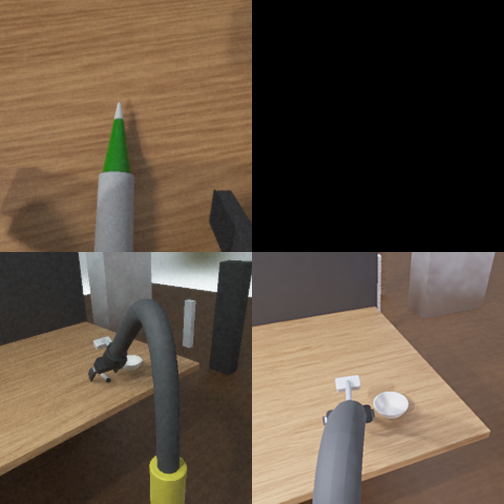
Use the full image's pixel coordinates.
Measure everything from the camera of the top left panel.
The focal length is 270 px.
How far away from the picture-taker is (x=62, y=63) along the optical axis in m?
0.174

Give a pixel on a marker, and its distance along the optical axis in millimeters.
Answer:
(114, 234), 119 millimeters

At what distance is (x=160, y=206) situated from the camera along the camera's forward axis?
0.464ft

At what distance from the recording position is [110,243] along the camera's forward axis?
11.7 cm

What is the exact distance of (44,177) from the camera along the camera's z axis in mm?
145

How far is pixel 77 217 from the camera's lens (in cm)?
13.8

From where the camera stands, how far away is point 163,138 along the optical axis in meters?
0.156

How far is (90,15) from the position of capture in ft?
0.624

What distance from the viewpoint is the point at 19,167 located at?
0.147 metres
